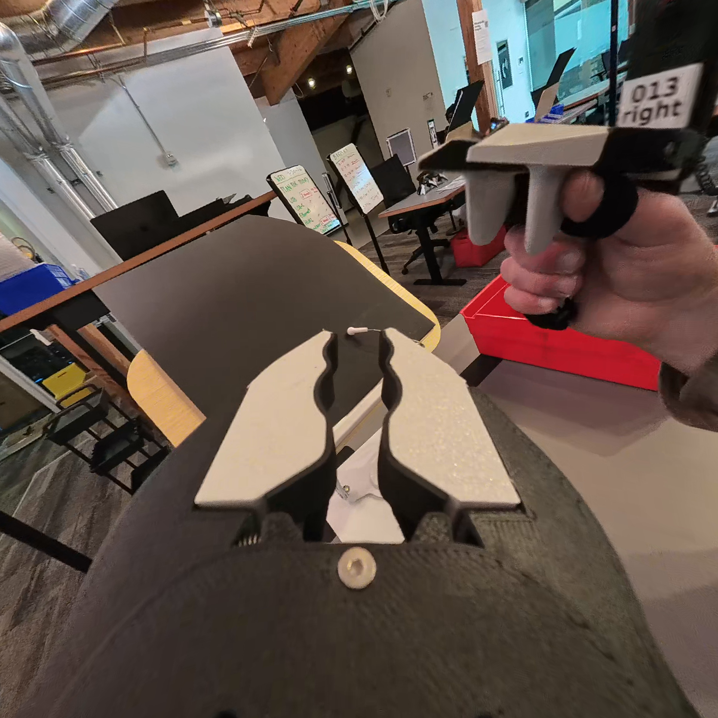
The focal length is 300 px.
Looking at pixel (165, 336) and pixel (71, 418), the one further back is pixel (71, 418).
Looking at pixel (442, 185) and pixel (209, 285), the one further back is pixel (442, 185).
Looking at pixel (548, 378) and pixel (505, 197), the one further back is pixel (548, 378).
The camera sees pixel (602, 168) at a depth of 15 centimeters.
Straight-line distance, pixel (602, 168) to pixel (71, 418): 223 centimeters.
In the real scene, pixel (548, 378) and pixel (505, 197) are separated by 38 centimeters, point to point.
